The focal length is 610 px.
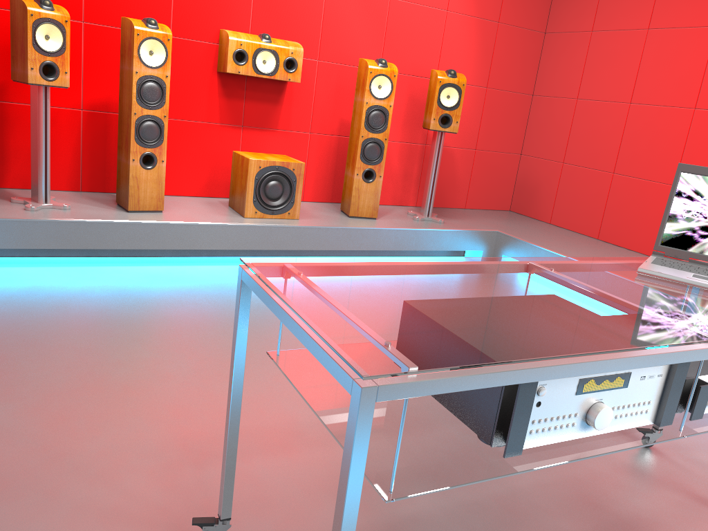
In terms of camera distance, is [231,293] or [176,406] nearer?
[176,406]

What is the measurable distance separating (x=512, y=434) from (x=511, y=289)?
37cm

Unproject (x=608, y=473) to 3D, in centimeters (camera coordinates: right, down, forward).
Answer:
(80, 66, 194)

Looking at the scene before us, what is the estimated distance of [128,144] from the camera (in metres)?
3.38

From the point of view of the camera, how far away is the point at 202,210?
12.4 feet

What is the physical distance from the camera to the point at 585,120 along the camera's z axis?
15.4ft

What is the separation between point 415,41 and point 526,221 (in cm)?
167

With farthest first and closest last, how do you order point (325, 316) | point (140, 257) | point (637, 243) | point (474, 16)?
point (474, 16)
point (637, 243)
point (140, 257)
point (325, 316)

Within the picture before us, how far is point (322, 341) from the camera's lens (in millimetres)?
926

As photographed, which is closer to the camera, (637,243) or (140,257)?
(140,257)

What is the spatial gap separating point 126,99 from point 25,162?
82cm

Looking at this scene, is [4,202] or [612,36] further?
[612,36]

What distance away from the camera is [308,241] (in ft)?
12.3

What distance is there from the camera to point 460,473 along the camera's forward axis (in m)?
0.98

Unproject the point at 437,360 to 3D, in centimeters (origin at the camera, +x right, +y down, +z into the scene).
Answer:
(12, 14, 87)

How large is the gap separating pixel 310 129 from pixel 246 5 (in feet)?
2.98

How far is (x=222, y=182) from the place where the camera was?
422 centimetres

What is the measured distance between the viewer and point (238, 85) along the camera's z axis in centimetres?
407

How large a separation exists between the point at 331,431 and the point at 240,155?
9.68ft

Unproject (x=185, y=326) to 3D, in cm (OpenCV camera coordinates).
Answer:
(-72, 26, 263)

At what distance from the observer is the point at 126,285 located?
303cm

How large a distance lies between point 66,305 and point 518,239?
2871 millimetres

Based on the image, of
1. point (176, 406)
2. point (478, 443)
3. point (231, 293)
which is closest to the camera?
point (478, 443)
